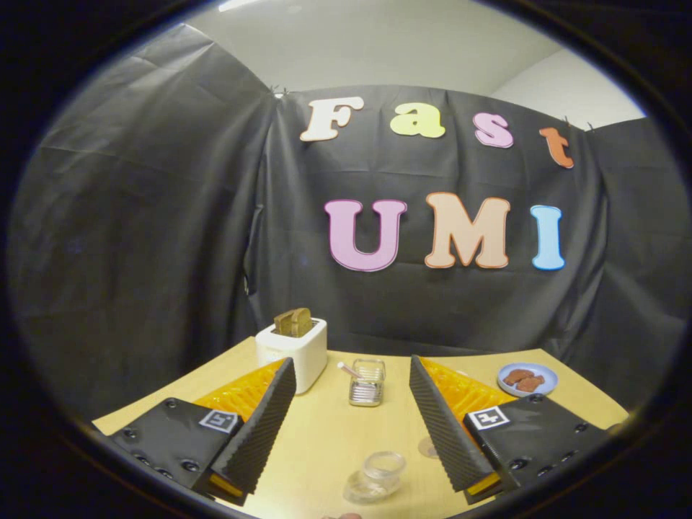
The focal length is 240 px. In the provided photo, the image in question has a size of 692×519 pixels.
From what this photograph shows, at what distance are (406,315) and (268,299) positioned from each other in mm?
516

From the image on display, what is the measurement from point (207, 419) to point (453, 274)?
84.4 cm

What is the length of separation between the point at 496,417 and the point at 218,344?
0.862 m

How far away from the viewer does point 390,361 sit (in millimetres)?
617

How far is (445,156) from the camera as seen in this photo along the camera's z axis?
2.645 ft

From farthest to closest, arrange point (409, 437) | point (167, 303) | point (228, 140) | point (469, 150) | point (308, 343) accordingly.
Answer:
point (469, 150)
point (228, 140)
point (167, 303)
point (308, 343)
point (409, 437)

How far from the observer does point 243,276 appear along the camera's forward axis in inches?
32.63

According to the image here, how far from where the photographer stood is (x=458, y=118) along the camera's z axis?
2.648 feet

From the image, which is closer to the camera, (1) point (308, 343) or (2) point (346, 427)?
(2) point (346, 427)

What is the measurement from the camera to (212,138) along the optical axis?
621mm

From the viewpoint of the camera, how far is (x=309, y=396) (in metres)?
0.437

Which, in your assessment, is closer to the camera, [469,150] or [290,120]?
[469,150]

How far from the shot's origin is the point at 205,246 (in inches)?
26.28

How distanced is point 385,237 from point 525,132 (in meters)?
1.001

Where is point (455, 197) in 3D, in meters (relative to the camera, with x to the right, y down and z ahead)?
(0.406, -0.269, 0.791)

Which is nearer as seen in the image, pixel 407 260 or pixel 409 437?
pixel 409 437

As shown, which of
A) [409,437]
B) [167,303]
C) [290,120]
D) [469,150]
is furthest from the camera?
[290,120]

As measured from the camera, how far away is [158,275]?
0.498 meters

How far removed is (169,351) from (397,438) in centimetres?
64.6

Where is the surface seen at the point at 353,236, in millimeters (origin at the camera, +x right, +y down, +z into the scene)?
(26, -96, 838)

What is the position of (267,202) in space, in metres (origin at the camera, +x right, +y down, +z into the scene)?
(-0.305, -0.253, 0.863)

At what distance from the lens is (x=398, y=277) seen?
808 millimetres

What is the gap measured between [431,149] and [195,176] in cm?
87.1
